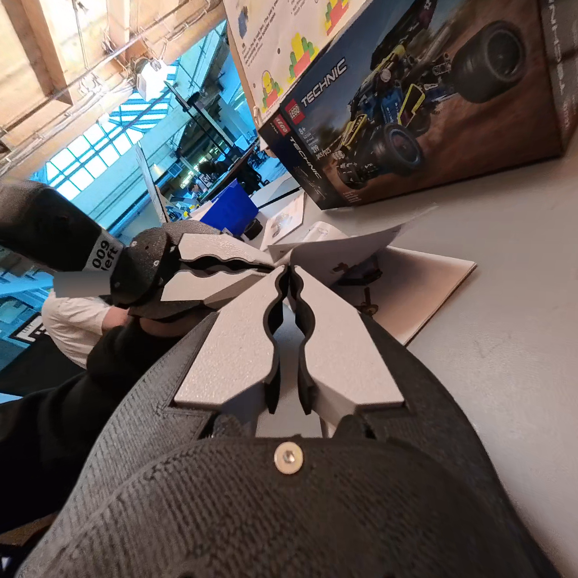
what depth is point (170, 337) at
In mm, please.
247 mm from the camera.
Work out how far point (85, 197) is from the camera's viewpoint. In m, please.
Close to 4.883 m.
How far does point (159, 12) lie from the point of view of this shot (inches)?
Roughly 162.6 in.
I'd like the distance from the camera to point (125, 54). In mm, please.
Close to 4222 mm.
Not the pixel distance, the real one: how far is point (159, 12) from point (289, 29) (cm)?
It comes to 619.5 cm.
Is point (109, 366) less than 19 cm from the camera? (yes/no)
No.
